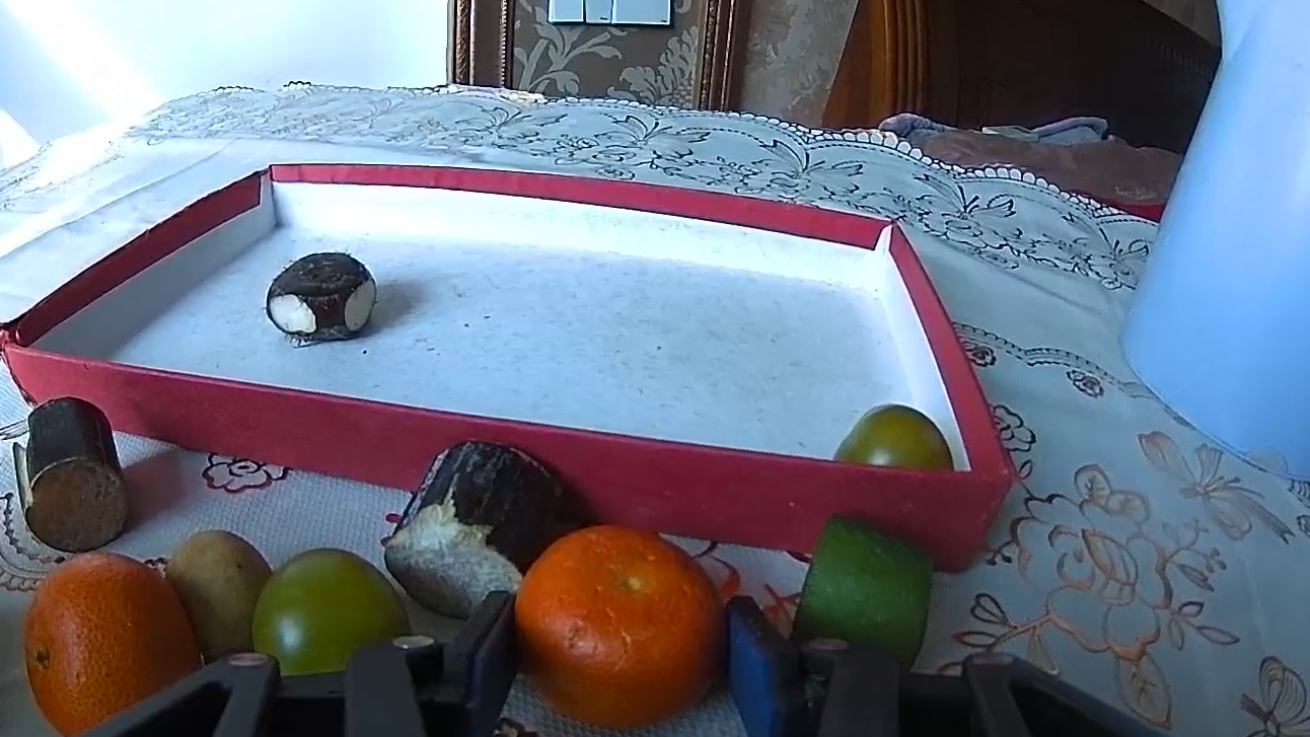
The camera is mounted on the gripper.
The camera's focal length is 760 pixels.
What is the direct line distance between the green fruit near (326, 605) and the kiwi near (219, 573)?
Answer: 1.2in
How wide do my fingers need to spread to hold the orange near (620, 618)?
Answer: 1.4in
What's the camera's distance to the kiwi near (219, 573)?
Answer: 5.7in
